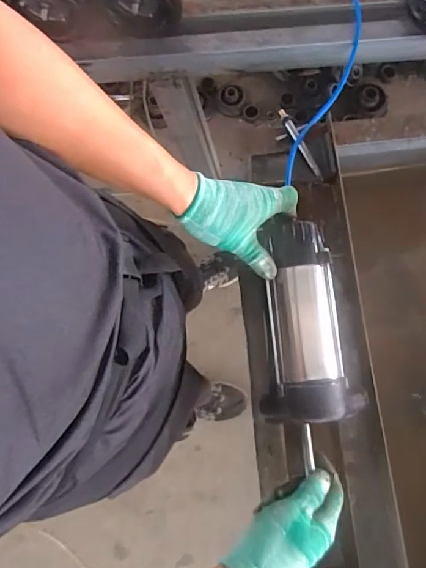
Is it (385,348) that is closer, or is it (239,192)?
(239,192)

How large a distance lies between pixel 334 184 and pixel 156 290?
0.331m

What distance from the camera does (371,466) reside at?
546mm

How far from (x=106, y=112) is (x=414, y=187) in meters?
0.579

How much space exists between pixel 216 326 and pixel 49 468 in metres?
1.067

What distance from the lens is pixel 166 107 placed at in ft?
2.671

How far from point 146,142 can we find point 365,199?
1.654ft

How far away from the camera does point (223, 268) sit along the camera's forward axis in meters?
1.353

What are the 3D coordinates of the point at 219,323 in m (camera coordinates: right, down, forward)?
(0.031, 0.121, 1.407)

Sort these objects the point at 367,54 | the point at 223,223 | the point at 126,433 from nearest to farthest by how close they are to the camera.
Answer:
the point at 126,433, the point at 223,223, the point at 367,54

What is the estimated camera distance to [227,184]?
18.92 inches

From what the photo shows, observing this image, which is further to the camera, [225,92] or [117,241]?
[225,92]

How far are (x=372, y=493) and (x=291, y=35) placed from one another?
2.188 ft

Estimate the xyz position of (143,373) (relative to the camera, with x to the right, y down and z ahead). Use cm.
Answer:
(-5.9, 7.9, 41.3)

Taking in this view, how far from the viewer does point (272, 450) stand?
0.570m

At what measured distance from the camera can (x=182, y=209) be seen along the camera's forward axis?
462 millimetres

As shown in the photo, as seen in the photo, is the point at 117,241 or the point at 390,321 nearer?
the point at 117,241

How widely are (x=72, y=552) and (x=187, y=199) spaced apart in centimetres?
121.0

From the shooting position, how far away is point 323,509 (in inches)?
17.35

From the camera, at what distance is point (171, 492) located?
1.305 metres

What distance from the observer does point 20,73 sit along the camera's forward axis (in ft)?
1.199

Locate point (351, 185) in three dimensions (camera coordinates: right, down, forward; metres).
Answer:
(0.265, -0.188, 0.785)

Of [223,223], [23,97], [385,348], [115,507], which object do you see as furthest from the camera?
[115,507]
